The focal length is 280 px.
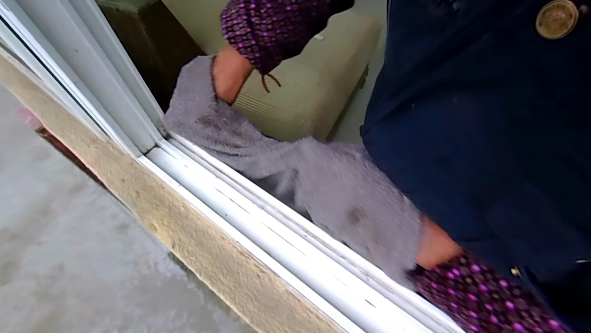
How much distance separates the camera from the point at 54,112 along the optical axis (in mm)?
622

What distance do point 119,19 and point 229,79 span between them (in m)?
1.086

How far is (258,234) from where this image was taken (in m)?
0.389

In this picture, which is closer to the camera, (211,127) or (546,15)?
(546,15)

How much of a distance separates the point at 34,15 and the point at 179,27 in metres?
1.057

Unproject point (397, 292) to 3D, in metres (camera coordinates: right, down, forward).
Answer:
(0.118, 0.146, 0.329)

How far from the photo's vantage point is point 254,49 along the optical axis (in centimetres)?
33.9

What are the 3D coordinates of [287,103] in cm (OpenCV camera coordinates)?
(-3.2, -25.6, 115.5)

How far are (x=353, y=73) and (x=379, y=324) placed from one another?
45.95 inches

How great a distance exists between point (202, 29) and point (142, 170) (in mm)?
1590

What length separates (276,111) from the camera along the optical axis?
1146mm

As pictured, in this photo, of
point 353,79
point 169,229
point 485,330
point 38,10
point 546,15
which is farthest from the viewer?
point 353,79

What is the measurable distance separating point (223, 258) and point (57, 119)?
1.665ft

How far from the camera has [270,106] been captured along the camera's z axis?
1.157 metres

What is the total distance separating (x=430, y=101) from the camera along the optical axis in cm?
19.7

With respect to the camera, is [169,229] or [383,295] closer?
[383,295]

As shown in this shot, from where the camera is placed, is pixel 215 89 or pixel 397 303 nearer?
pixel 397 303

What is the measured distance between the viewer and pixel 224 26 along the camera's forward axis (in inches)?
13.41

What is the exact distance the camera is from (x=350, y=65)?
1.276m

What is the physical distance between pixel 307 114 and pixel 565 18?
1.007 metres

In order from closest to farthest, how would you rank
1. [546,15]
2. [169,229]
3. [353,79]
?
[546,15] → [169,229] → [353,79]

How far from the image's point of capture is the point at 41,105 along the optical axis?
0.635m

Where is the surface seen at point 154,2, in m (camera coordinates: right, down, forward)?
(-0.546, -0.636, 1.102)
